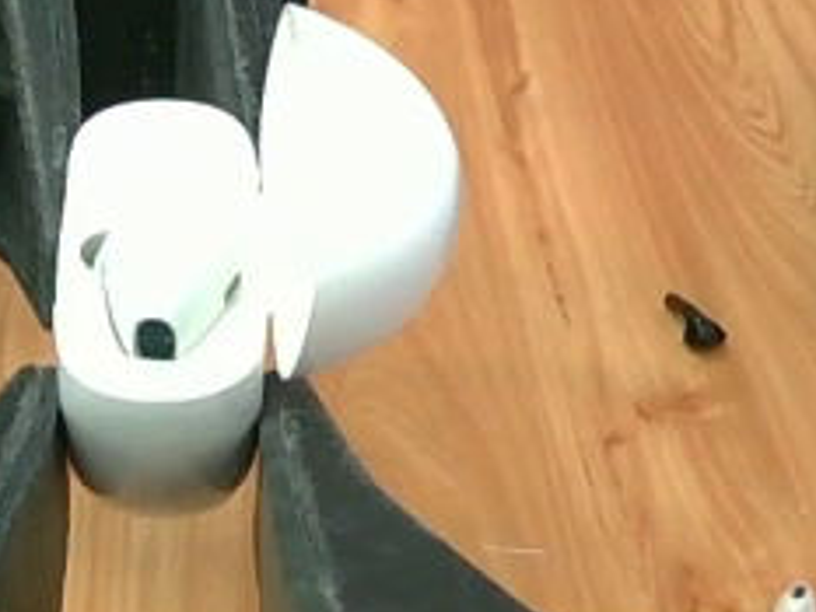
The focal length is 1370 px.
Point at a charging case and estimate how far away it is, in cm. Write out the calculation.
Position in the image: (341, 197)
Edges: (60, 397), (407, 72)
Span in pixels = √((407 − 60)² + (397 − 72)²) = 475 px
Real span ≈ 4.6 cm
Distance from the camera = focal length × real span ÷ span in pixels = 1370 × 4.6 ÷ 475 = 13.3 cm
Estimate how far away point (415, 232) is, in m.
0.125
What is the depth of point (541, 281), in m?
0.575
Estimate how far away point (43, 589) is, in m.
0.122
